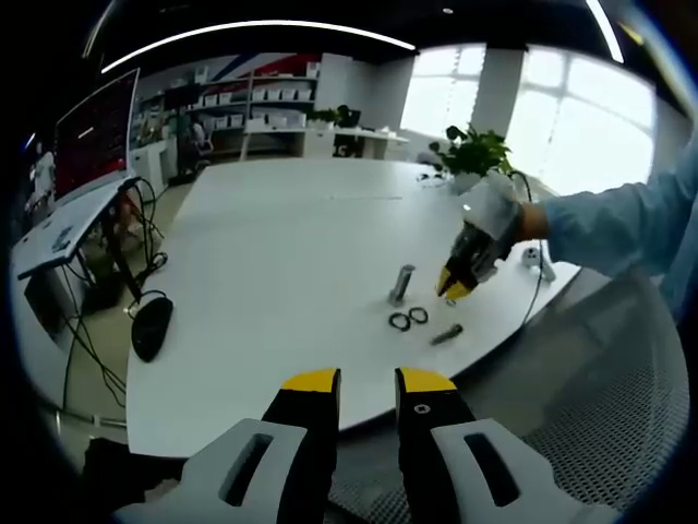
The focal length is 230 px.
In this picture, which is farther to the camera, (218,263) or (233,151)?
(233,151)

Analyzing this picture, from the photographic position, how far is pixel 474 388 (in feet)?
0.89

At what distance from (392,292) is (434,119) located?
3979mm

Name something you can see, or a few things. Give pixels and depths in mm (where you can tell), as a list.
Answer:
- computer mouse (152, 326)
- washers (408, 321): 348 mm
- stud (401, 283): 355 mm
- plant (473, 152): 858 mm

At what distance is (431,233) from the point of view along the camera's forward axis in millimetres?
609

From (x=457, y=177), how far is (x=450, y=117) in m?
2.88

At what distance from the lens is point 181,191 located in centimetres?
252.1

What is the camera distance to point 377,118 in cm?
437.7

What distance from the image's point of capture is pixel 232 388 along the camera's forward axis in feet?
0.71

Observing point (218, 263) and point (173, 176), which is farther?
point (173, 176)

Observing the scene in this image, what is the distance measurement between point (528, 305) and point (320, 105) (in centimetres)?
542.1

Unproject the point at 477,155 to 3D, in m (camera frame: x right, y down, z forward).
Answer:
(0.510, -0.495, 0.859)

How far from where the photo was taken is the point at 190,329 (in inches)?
10.25

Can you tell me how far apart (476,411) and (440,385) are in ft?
0.80

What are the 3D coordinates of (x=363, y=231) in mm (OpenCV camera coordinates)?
(2, -82, 549)

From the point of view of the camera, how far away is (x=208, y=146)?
310.9cm

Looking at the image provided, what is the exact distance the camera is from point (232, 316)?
299 millimetres
